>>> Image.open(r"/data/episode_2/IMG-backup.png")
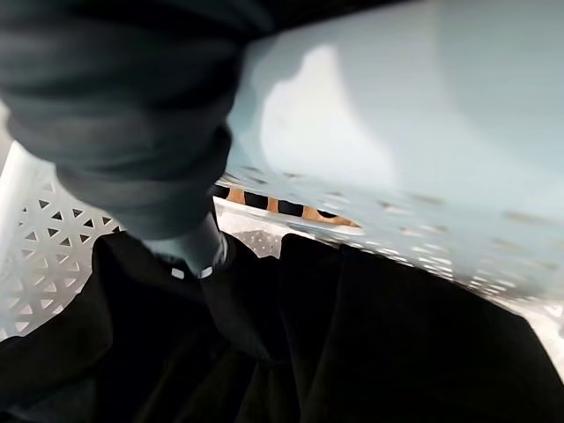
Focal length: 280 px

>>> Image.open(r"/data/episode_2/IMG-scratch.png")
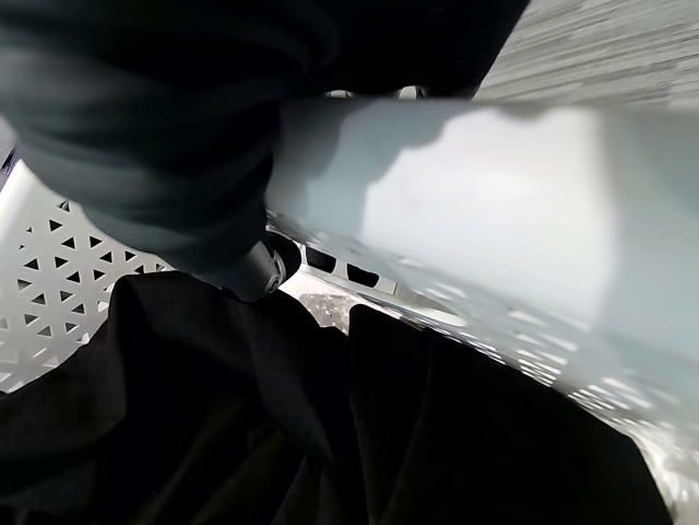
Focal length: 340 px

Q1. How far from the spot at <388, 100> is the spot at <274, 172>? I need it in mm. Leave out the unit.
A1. 27

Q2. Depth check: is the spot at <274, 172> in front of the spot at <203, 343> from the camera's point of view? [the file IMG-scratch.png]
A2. Yes.

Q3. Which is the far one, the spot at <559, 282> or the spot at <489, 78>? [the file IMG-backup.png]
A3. spot at <559, 282>

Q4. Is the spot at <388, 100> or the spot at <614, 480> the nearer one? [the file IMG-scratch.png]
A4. spot at <388, 100>

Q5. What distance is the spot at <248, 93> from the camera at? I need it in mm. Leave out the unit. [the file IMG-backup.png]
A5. 61

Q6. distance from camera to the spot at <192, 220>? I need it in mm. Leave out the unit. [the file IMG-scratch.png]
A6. 69

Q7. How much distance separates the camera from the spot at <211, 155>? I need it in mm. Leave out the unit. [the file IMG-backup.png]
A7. 69

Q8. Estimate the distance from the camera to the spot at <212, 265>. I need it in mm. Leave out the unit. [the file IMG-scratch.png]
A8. 86

